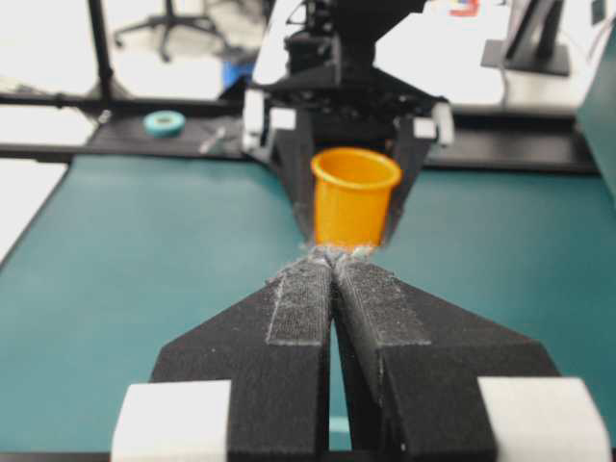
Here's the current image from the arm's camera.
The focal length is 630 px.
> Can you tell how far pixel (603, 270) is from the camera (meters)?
0.614 metres.
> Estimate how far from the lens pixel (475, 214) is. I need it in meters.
It's roughly 0.695 metres from the lens.
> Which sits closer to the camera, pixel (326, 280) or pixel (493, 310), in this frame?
Pixel (326, 280) is nearer.
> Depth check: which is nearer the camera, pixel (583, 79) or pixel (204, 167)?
Pixel (204, 167), by the look of it.
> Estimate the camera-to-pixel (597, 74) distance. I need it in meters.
Looks like 0.772 metres.
